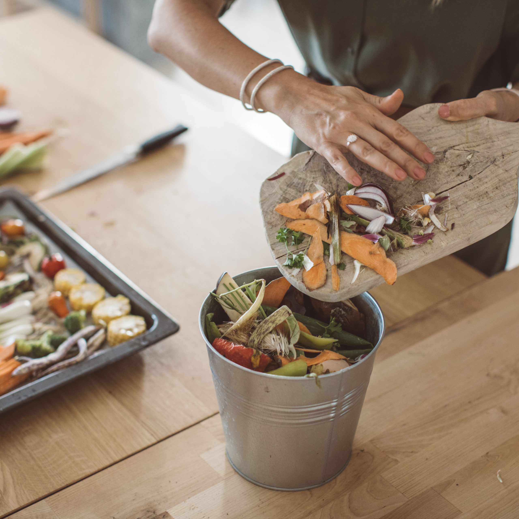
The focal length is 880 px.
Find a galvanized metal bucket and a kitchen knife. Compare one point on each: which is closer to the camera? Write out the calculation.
Galvanized metal bucket: at (290, 410), depth ≈ 77.8 cm
Kitchen knife: at (110, 163), depth ≈ 137.0 cm
Depths: 77.8 < 137.0
Closer to the camera: galvanized metal bucket
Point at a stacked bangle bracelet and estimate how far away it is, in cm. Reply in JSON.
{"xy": [259, 82], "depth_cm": 97.7}
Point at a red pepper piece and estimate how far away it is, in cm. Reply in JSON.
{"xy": [242, 354], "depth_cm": 78.4}
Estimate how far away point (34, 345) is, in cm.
98.4
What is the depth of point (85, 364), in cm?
95.2
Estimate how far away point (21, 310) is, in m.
1.05
